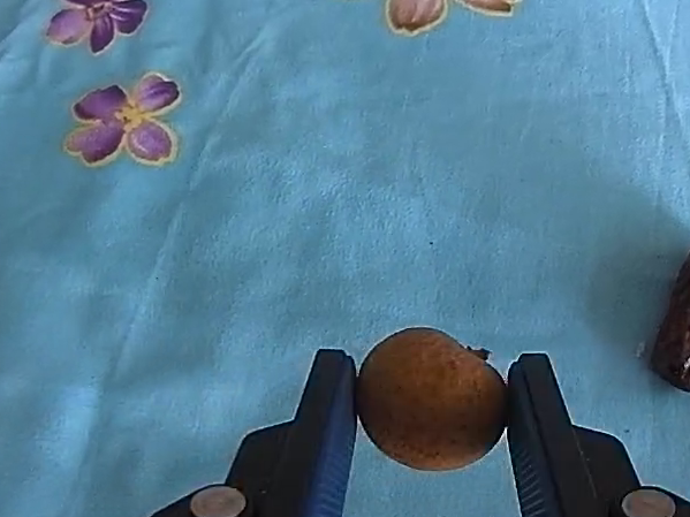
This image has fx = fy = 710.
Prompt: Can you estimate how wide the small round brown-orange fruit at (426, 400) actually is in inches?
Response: ~1.0 inches.

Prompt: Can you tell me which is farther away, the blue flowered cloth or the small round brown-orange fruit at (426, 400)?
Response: The blue flowered cloth.

